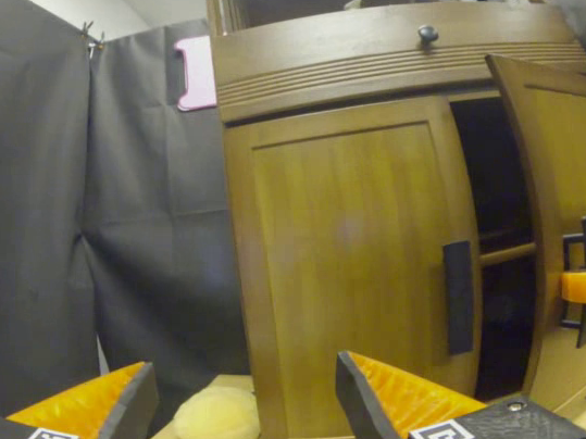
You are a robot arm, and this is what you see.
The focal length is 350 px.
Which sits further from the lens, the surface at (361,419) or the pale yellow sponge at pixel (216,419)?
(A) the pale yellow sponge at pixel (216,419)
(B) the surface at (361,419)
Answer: (A) the pale yellow sponge at pixel (216,419)
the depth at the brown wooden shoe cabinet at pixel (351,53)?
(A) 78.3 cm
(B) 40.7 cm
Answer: (B) 40.7 cm
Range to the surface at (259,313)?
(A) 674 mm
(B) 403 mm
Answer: (B) 403 mm
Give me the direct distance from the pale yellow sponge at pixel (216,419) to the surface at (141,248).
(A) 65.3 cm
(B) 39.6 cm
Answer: (A) 65.3 cm
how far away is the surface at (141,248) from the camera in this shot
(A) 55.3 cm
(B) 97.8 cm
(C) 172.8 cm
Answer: (B) 97.8 cm
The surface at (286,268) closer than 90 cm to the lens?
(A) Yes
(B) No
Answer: (A) Yes
